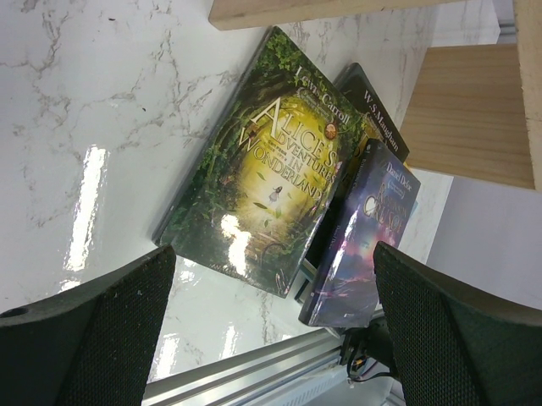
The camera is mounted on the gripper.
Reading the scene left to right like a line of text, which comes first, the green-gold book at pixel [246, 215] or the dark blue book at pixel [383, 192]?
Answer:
The green-gold book.
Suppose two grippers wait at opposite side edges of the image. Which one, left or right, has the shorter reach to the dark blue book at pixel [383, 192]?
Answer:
Right.
